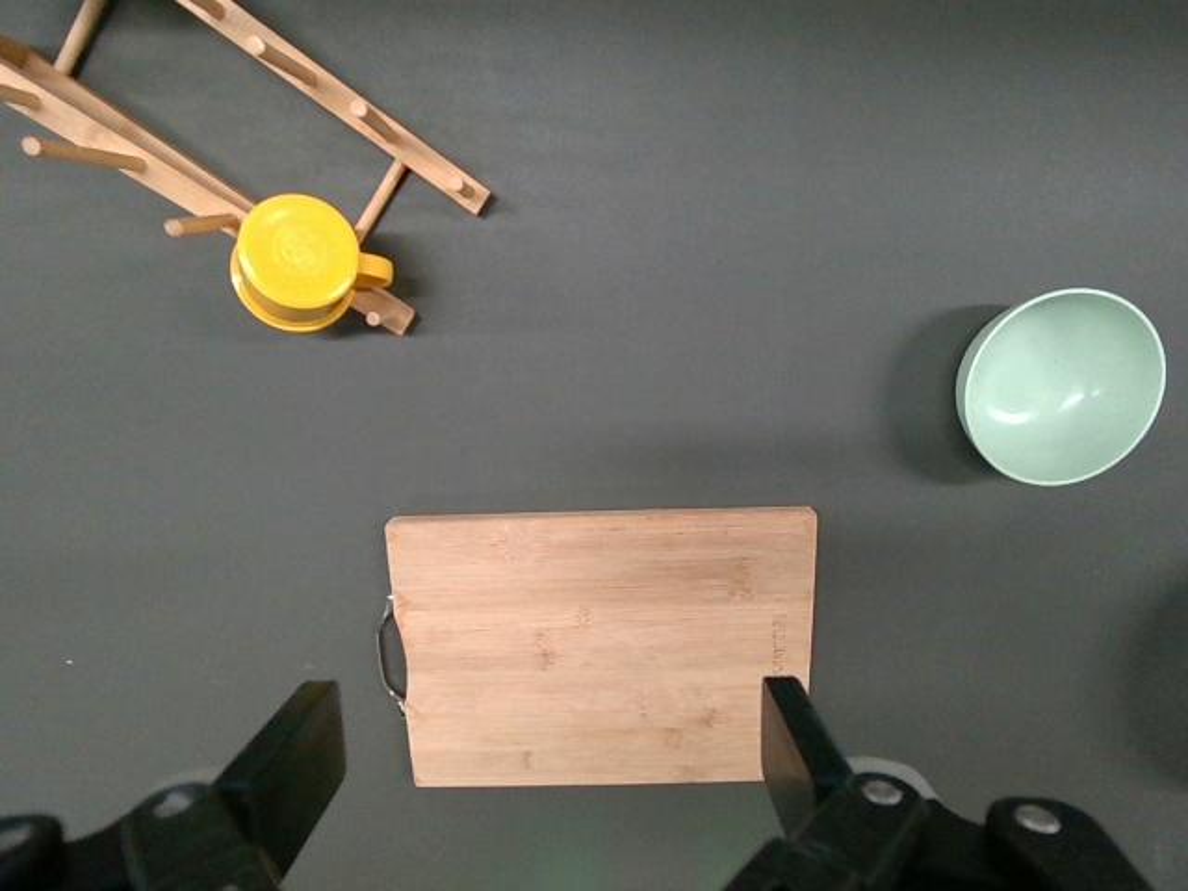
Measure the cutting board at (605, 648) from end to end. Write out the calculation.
Physical size: about 32.6 cm
Opposite edges: (404, 653), (811, 643)
Size in the image = sqrt((811 - 404)^2 + (653 - 643)^2) = 407 px
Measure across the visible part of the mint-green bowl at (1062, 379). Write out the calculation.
Physical size: about 12.7 cm
Opposite edges: (1023, 305), (1104, 468)
Size in the image = sqrt((1104 - 1023)^2 + (468 - 305)^2) = 182 px
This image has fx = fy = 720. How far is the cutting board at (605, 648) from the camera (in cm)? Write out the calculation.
Depth = focal length * physical size / size in the image = 720 * 32.6 / 407 = 57.7 cm
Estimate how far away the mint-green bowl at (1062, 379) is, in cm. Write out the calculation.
Depth = focal length * physical size / size in the image = 720 * 12.7 / 182 = 50.2 cm
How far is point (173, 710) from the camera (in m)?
0.604
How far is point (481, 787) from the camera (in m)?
0.619
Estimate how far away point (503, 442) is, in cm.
54.8
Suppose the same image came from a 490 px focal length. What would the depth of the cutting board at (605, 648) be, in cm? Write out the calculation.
Depth = focal length * physical size / size in the image = 490 * 32.6 / 407 = 39.2 cm
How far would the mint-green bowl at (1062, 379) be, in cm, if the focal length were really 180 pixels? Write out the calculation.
Depth = focal length * physical size / size in the image = 180 * 12.7 / 182 = 12.6 cm
